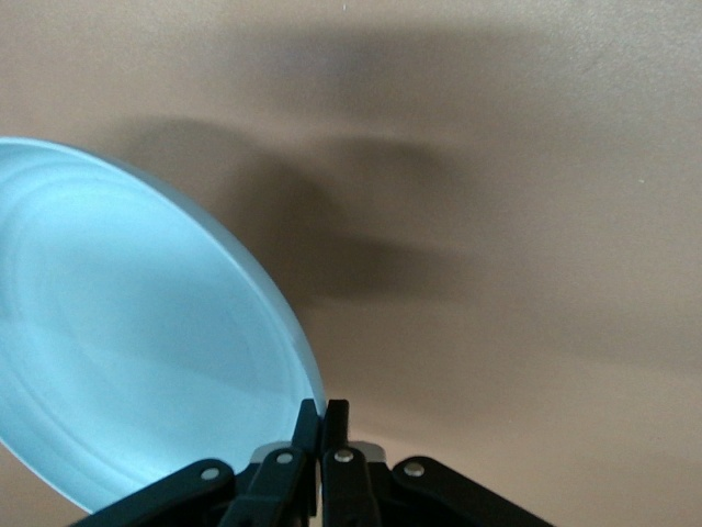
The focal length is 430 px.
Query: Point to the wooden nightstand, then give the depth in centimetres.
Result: not in this picture
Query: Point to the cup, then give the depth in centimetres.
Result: cup not visible
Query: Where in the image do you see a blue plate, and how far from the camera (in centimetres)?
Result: (131,340), 19.2 cm
